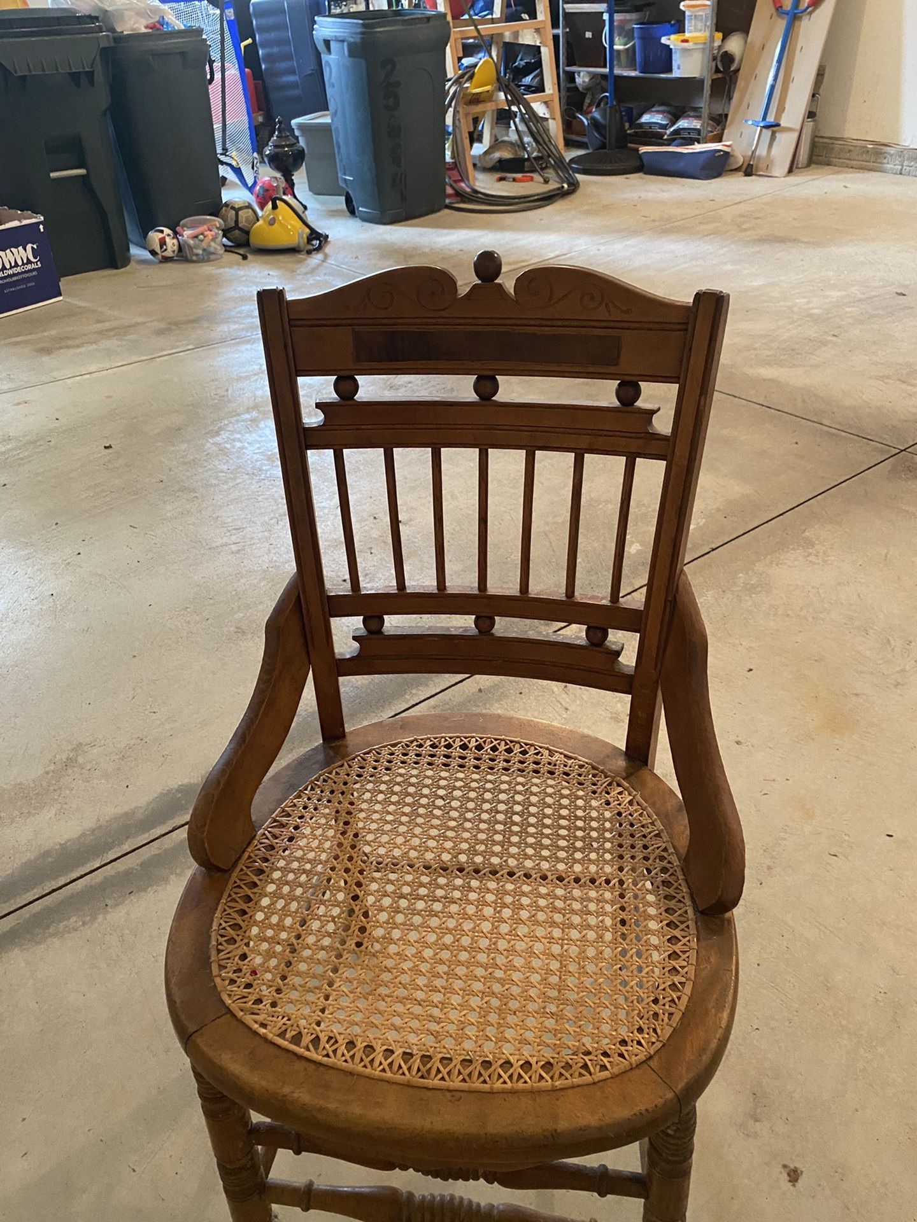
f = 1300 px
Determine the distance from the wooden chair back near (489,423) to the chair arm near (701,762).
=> 12.9 inches
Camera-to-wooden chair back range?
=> 42.5 inches
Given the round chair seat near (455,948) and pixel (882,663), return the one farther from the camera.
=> Pixel (882,663)
